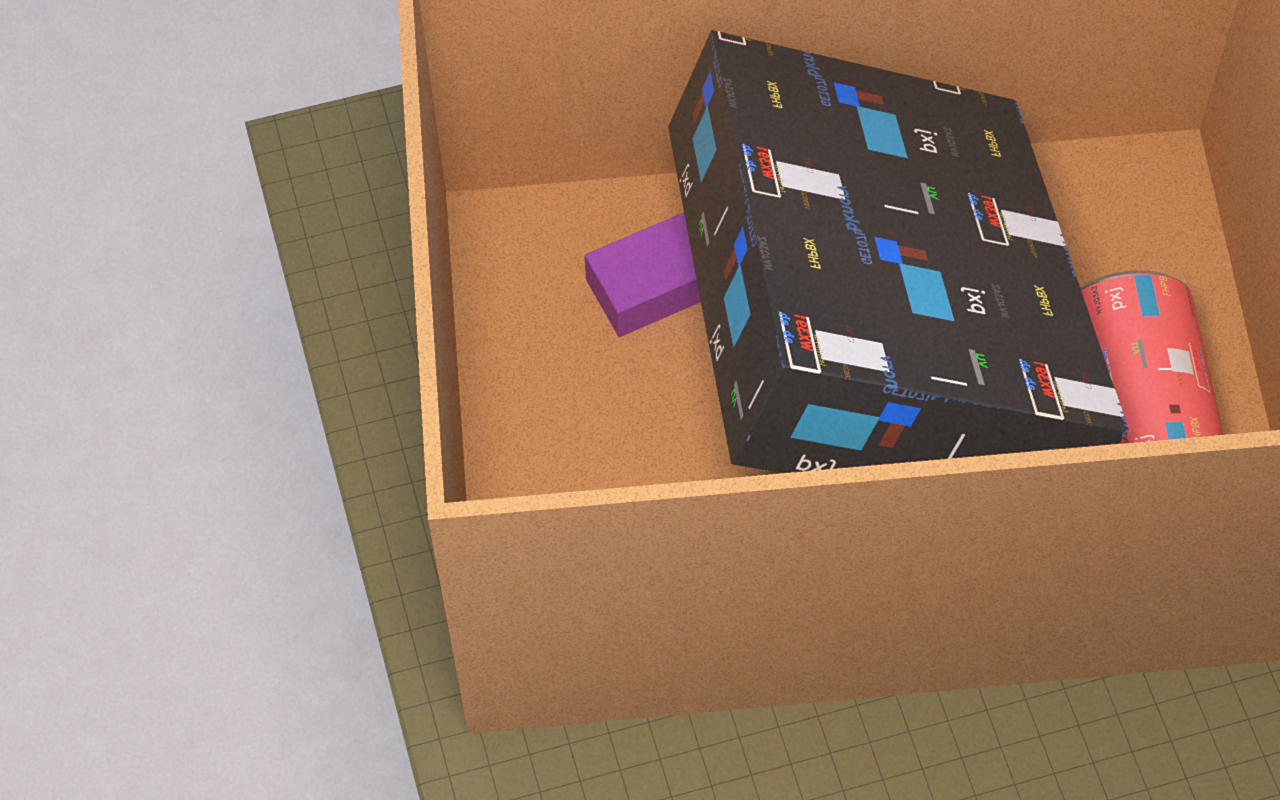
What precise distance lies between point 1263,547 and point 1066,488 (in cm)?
11.7

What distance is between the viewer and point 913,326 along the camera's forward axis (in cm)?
111.5

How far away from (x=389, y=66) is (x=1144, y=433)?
128.5cm

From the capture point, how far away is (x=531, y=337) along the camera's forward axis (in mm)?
1309

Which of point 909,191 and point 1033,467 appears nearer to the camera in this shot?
point 1033,467

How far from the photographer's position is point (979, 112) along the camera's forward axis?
125.7 cm

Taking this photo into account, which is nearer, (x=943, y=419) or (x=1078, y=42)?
(x=943, y=419)

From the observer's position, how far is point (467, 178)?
4.403ft

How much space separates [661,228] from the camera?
1309 millimetres

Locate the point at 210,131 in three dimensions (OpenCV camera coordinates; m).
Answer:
(-0.377, -0.236, 2.337)

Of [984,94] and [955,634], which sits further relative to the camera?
[984,94]

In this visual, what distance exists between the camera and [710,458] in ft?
4.184

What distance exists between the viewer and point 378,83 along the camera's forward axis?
2359 mm

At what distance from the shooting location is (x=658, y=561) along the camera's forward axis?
1.071m

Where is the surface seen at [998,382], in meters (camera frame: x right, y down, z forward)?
(0.149, -0.007, 1.107)

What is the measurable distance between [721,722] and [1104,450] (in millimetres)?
265

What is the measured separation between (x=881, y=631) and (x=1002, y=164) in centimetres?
23.2
